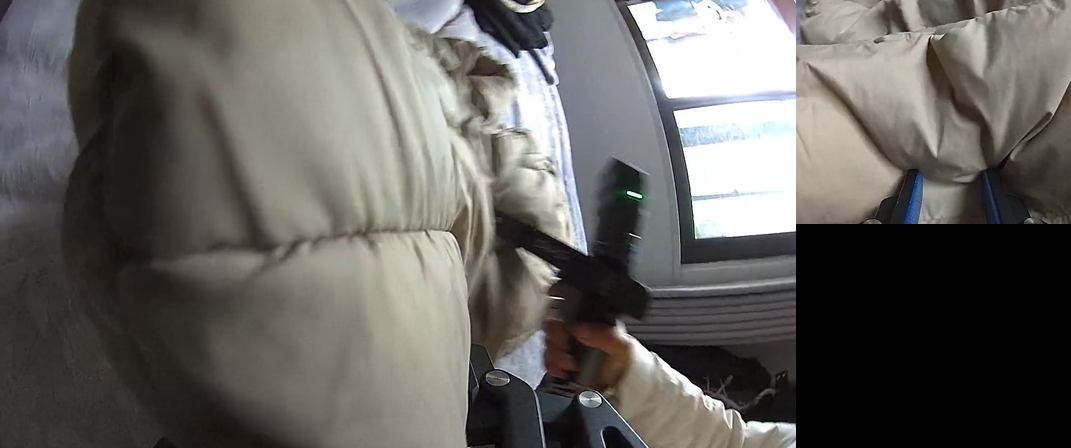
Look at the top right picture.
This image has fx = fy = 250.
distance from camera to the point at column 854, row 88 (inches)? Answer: 4.2
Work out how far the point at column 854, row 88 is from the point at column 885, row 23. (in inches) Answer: 2.8
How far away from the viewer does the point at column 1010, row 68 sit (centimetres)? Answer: 9.3
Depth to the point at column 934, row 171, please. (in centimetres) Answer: 11.3
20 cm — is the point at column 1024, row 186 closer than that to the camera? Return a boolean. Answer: True
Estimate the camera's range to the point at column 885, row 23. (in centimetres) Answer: 16.0
